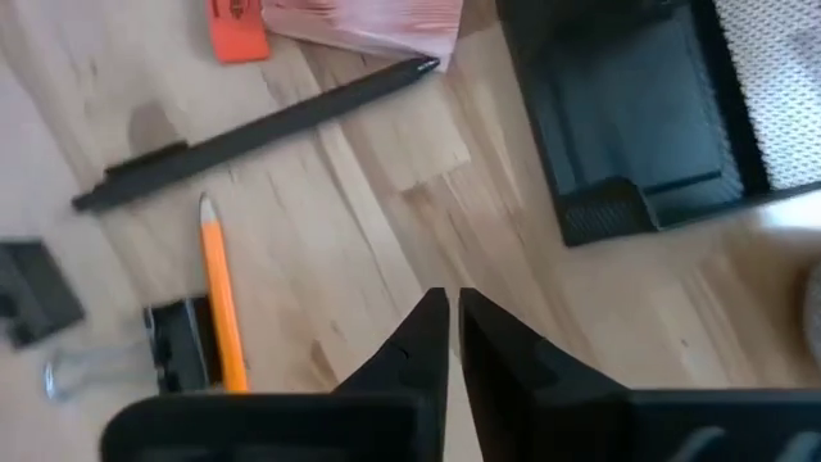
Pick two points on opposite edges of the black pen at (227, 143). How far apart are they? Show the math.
Real size: about 14.3 cm
Edges: (72, 202), (436, 66)
Size in the image = sqrt((436 - 72)^2 + (202 - 66)^2) = 389 px
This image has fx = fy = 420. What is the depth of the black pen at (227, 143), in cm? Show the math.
Distance = focal length * real size / size in the image = 420 * 14.3 / 389 = 15.4 cm
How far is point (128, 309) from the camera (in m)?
0.144
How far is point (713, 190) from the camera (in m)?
0.185
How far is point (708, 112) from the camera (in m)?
0.188
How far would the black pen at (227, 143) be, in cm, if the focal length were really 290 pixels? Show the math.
Distance = focal length * real size / size in the image = 290 * 14.3 / 389 = 10.7 cm
